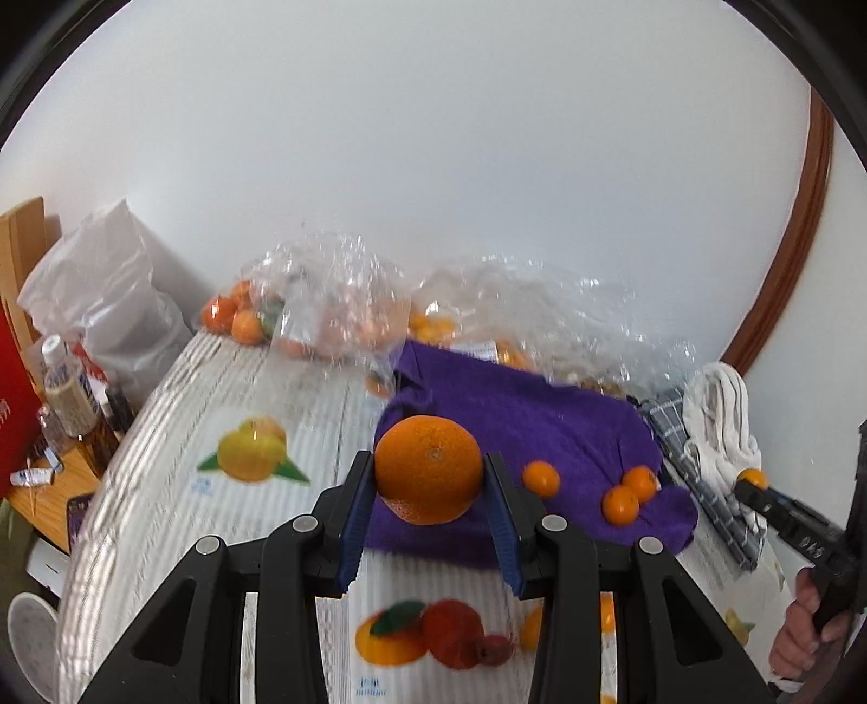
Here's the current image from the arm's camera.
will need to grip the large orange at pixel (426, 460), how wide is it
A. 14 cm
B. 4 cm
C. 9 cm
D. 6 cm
B. 4 cm
